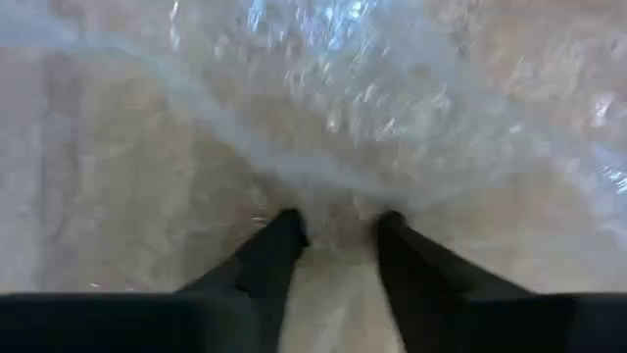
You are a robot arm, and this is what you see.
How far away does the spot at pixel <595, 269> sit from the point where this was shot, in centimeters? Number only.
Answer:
11.2
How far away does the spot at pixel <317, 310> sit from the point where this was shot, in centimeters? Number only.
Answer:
10.3
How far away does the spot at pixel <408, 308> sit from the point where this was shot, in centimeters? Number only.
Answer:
8.0
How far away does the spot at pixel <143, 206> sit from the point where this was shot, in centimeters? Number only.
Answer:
9.4
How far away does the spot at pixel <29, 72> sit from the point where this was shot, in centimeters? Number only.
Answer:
8.7
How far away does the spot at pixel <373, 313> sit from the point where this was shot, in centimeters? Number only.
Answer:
10.5
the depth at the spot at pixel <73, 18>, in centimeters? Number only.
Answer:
8.6
